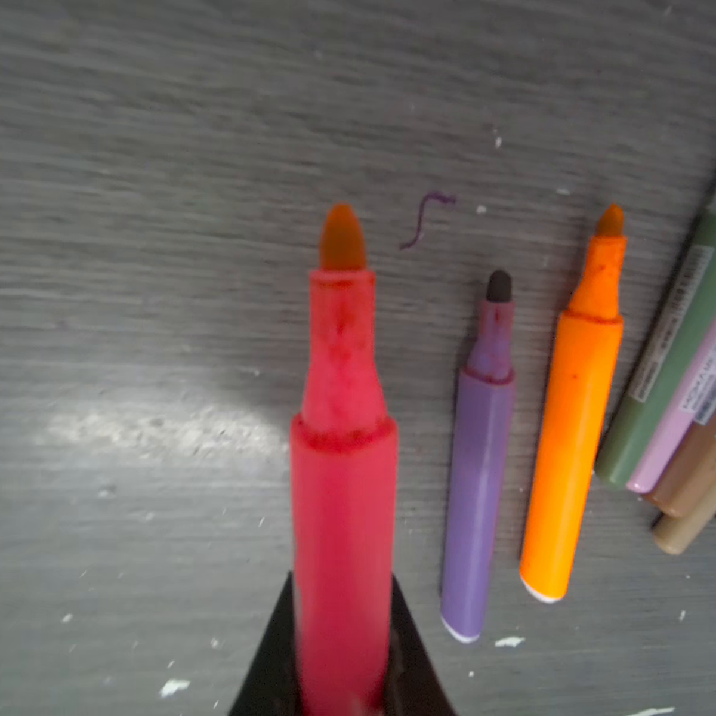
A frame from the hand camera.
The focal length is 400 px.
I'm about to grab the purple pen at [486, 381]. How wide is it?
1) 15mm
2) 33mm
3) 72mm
1
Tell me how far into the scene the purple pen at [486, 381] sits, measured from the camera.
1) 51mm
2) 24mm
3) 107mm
3
